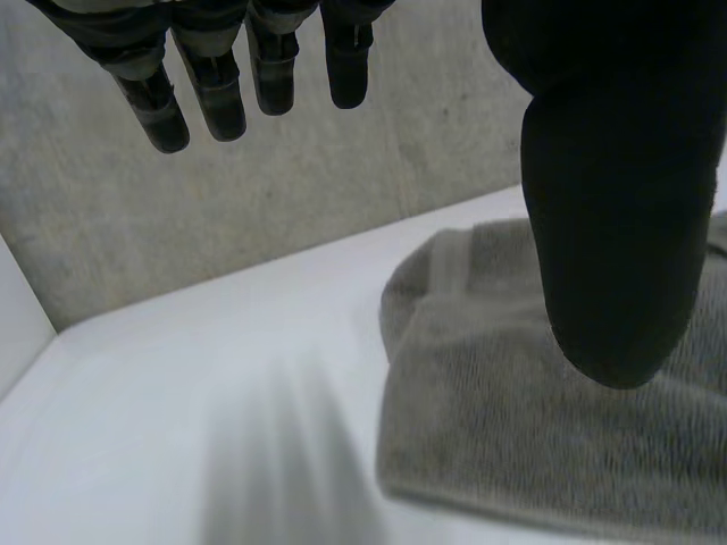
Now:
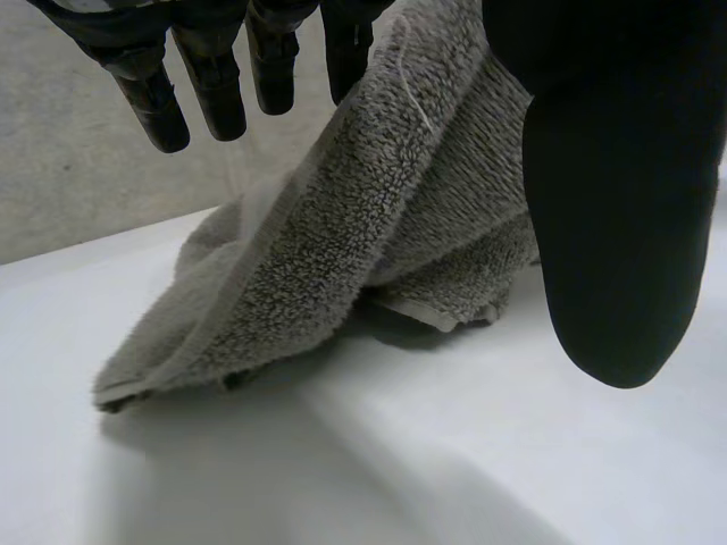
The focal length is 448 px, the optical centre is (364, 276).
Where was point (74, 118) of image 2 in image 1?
[277, 153]
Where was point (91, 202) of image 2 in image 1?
[286, 223]
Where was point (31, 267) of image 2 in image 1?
[242, 281]
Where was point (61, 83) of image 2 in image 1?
[269, 124]
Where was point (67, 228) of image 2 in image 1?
[267, 246]
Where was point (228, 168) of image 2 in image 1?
[400, 189]
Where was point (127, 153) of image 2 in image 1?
[316, 180]
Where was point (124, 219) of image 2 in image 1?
[310, 237]
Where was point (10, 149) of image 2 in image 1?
[230, 182]
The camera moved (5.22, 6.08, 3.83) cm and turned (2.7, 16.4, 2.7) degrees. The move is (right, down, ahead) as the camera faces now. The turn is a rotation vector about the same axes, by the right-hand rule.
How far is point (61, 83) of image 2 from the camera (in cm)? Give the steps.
In image 1: (269, 124)
Lens distortion: small
Without the rotation = (269, 124) rotated by (-2.7, -16.4, -2.7) degrees = (117, 140)
Disparity in y = 140 − 83 = 57 px
Pixels from centre = 140 − 276 = -136 px
Depth = (focal length × move down − pixels from centre × move ahead) / disparity = (448 × 6.08 − (-136) × 3.83) / 57 = (2723.84 − (-520.88)) / 57 = 3244.72 / 57 = 56.9 cm
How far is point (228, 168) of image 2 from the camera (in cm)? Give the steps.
In image 1: (400, 189)
Lens distortion: small
Without the rotation = (400, 189) rotated by (-2.7, -16.4, -2.7) degrees = (267, 211)
Disparity in y = 211 − 168 = 43 px
Pixels from centre = 211 − 276 = -65 px
Depth = (focal length × move down − pixels from centre × move ahead) / disparity = (448 × 6.08 − (-65) × 3.83) / 43 = (2723.84 − (-248.95)) / 43 = 2972.79 / 43 = 69.1 cm
